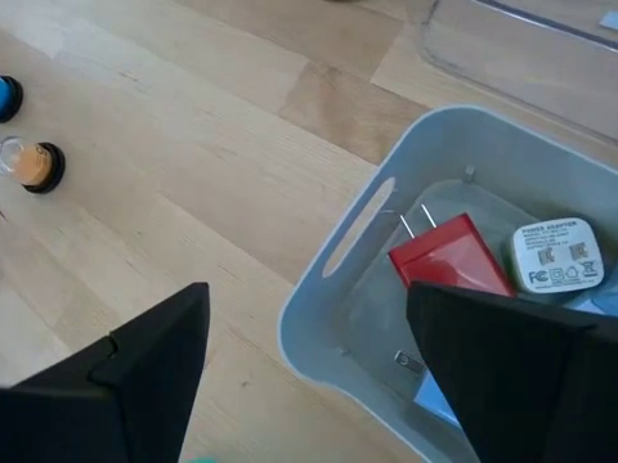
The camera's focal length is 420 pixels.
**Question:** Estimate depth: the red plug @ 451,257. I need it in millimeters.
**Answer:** 219

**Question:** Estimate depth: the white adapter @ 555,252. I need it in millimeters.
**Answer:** 197

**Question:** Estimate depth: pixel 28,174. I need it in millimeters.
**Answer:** 328

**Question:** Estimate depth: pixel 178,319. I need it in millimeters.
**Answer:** 79

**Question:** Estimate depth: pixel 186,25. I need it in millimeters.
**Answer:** 333

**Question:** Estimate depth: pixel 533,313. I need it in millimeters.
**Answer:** 76

